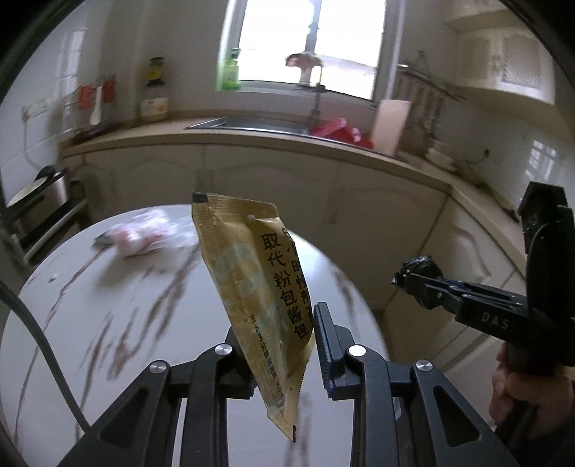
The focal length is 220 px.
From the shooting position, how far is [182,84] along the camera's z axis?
0.884 meters

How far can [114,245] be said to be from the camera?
0.973 feet

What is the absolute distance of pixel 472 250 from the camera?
1.727 ft

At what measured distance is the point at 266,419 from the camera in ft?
0.535

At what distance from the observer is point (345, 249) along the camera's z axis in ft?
2.776

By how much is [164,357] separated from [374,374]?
20.5 centimetres

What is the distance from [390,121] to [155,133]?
87.0 cm

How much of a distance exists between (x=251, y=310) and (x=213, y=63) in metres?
1.305

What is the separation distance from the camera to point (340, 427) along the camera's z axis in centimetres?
16.2

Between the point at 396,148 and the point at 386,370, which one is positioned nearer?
the point at 386,370

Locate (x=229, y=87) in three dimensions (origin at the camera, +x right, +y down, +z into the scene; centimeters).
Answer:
(-29.5, -86.7, 94.7)

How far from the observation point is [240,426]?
153mm

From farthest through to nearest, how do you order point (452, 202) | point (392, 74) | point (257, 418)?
point (392, 74)
point (452, 202)
point (257, 418)

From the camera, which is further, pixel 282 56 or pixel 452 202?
pixel 282 56

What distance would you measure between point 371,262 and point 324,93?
2.845 ft

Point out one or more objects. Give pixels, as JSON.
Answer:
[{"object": "round table", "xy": [90, 341]}]

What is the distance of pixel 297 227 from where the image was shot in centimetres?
80.2

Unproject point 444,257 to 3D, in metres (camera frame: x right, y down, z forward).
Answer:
(0.546, 0.013, 0.668)
